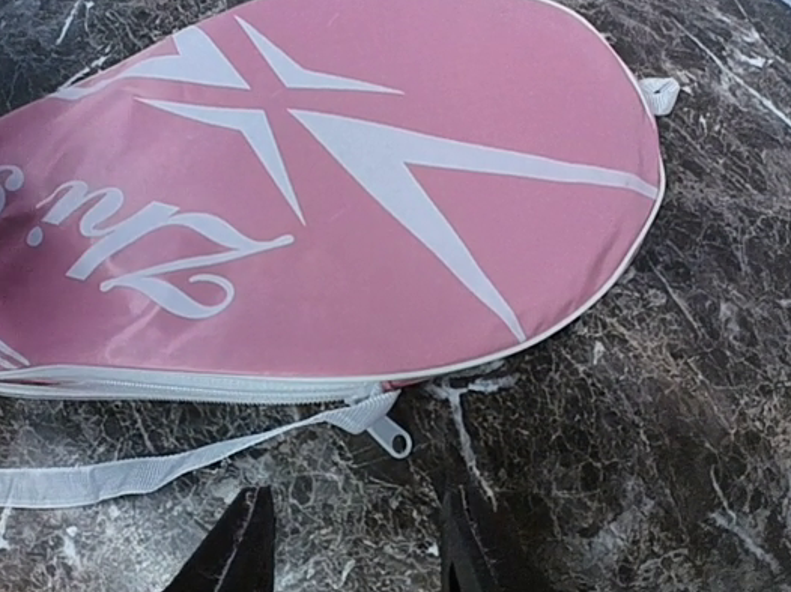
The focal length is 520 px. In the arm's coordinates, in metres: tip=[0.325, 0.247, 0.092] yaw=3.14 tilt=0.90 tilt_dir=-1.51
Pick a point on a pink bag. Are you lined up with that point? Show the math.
Pink bag: at (355, 188)
Spot straight below the gripper: (380, 496)
Offset right in the picture: about -0.006 m
Offset up in the picture: about 0.116 m
Picture right, in the arm's axes = (cos(yaw), sin(yaw)) = (cos(3.14), sin(3.14)) = (-1.000, 0.002)
Picture up, in the arm's axes = (-sin(yaw), cos(yaw)) = (-0.002, -1.000)
Move = offset right * picture right + offset up * picture up = -0.006 * (-1.000, 0.002) + 0.116 * (-0.002, -1.000) = (0.006, -0.116) m
Goal = tip + move = (0.325, 0.247) + (0.006, -0.116) = (0.331, 0.131) m
Length of the move = sqrt(0.006^2 + (-0.116)^2) = 0.116 m
Lined up (within 0.02 m)? 0.116 >= 0.02, so no
